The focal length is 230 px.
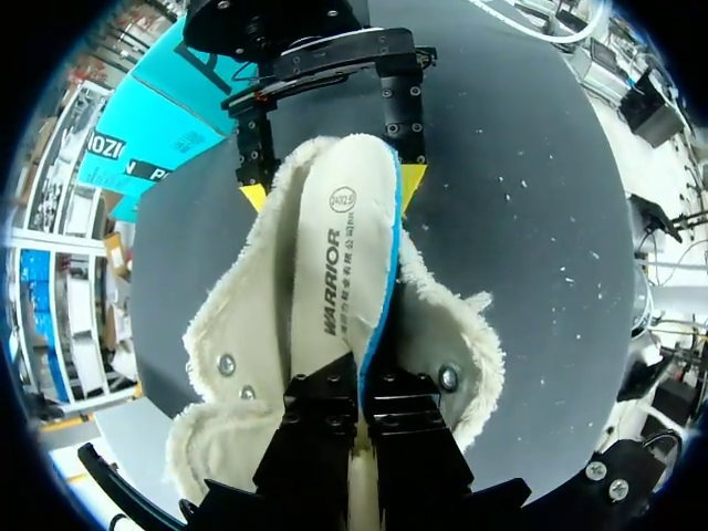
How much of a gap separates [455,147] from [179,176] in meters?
0.302

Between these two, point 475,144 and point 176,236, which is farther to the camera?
point 176,236

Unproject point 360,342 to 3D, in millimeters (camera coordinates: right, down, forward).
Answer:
(0, 29, 93)

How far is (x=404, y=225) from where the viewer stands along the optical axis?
0.493ft

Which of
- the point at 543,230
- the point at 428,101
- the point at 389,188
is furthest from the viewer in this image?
the point at 428,101

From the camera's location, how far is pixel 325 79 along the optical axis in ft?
0.347

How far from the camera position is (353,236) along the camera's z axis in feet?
0.311

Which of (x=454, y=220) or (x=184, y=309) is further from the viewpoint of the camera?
(x=184, y=309)

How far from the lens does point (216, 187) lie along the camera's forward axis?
189 mm

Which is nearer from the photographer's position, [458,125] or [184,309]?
[458,125]

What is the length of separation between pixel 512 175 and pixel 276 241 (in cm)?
16.5

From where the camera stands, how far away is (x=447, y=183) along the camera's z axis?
145mm

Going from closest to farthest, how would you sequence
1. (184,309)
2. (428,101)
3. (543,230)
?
(543,230) → (428,101) → (184,309)

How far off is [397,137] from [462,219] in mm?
70

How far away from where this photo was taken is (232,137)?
0.191 metres

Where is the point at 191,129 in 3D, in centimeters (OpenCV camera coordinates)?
(-18.0, -15.1, 16.6)

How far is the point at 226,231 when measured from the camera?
182 mm

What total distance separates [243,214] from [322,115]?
4.31 inches

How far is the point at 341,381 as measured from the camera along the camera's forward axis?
83mm

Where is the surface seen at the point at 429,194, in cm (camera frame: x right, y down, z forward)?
(4.7, -5.3, 14.8)

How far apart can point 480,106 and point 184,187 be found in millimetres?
317

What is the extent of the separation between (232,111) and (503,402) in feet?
0.919

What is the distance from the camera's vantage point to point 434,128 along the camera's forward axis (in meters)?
0.149
